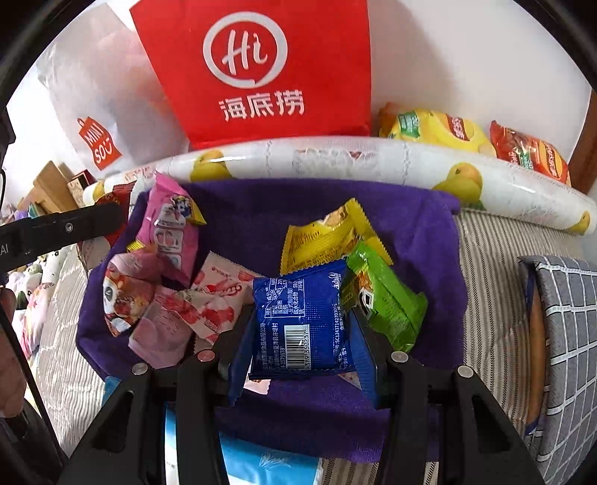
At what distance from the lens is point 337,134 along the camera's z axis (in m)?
0.211

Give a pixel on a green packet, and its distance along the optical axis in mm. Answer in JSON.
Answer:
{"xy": [388, 302], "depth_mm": 115}

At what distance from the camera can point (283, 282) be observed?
0.116 meters

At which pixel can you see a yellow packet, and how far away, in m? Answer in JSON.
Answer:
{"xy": [325, 239], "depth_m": 0.139}

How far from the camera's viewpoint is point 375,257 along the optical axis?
116 millimetres

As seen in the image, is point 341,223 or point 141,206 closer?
point 341,223

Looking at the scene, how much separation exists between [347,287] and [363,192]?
0.326 feet

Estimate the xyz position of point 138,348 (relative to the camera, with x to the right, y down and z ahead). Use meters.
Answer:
(-0.136, 0.078, 0.141)

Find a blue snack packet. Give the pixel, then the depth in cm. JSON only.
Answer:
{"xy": [302, 317], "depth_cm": 10.7}

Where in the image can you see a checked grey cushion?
[567, 317]

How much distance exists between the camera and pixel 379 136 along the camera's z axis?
239 millimetres

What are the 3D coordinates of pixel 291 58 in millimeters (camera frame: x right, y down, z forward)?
(-10, -170, 146)

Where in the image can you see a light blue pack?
(261, 463)

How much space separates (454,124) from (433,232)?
0.177 metres

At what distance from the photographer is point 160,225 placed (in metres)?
0.168

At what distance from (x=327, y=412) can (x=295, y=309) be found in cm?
8.4

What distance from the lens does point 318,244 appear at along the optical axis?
142 millimetres

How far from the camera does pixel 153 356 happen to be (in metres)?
0.139

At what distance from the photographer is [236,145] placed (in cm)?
20.0

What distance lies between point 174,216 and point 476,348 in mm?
277

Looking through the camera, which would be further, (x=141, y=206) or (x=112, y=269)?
(x=141, y=206)

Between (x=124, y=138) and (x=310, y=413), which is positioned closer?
(x=310, y=413)
